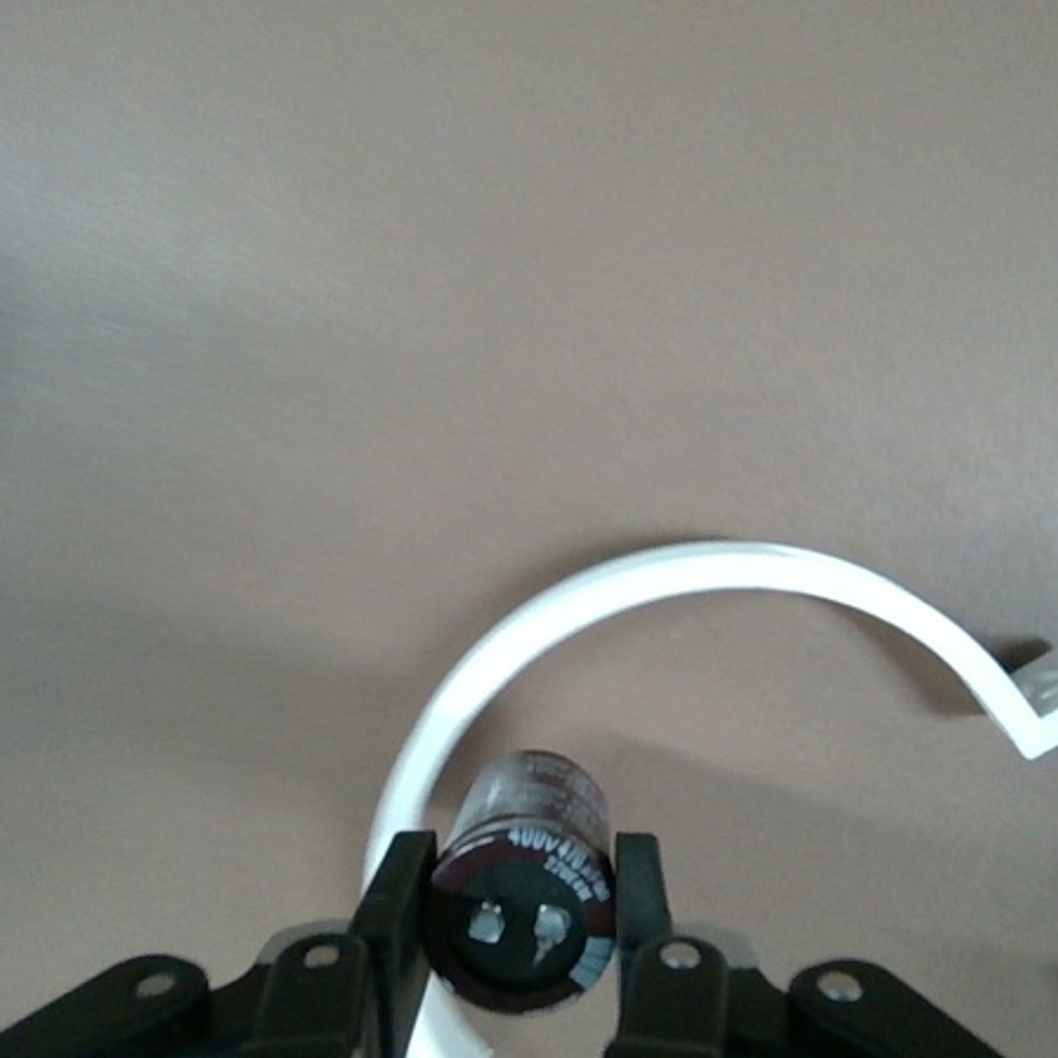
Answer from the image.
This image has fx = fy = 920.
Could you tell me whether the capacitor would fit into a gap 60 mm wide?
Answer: Yes
